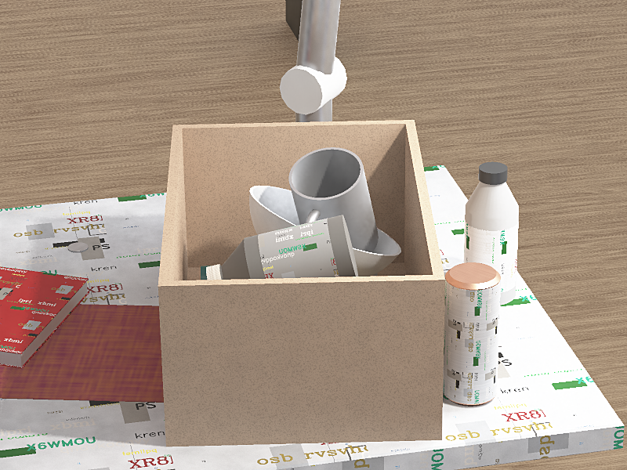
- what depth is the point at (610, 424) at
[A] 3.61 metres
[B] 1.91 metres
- B
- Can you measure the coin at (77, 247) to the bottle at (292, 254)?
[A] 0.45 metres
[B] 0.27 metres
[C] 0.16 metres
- A
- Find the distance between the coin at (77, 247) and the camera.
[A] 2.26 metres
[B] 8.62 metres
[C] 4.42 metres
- A
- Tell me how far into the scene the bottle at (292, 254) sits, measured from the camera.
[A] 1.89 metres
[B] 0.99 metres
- A
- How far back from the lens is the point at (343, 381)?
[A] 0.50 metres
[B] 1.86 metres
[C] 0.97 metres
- B
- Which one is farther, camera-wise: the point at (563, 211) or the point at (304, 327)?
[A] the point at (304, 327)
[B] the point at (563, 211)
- B
